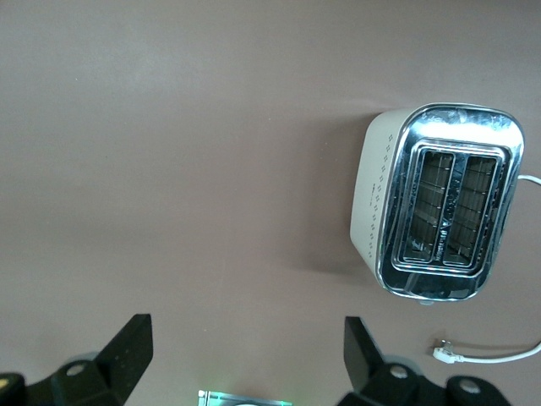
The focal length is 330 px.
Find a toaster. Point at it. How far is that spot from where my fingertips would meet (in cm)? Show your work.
Where the fingertips would meet: pixel (251, 323), depth ~ 16.4 cm
Toaster: pixel (440, 162), depth ~ 41.3 cm
Ahead = object depth - fingertip depth = 41.3 - 16.4 = 24.9 cm
Right of the fingertips ~ 22.4 cm
Down from the fingertips ~ -11.2 cm
Straight-line distance = sqrt(ahead**2 + right**2 + down**2) = sqrt(24.9**2 + 22.4**2 + (-11.2)**2) = 35.3 cm
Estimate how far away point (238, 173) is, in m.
0.570
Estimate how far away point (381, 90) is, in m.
0.540
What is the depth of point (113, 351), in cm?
11.7
